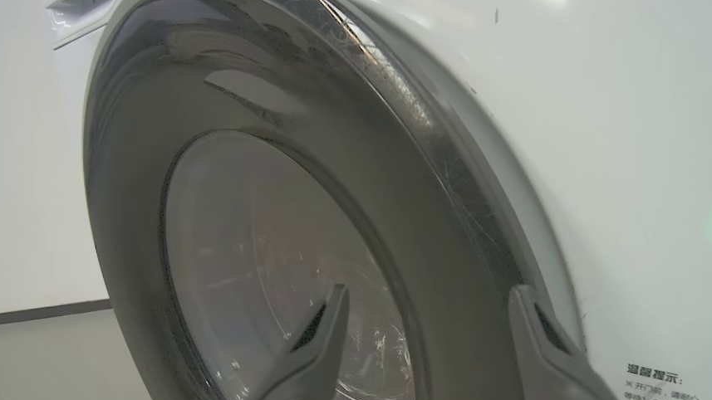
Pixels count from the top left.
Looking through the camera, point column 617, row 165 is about 7in away.
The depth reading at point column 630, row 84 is 6in.
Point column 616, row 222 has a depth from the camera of 7in.
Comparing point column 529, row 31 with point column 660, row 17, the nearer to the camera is point column 660, row 17.
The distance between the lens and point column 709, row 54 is 6in.
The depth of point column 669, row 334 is 6in.
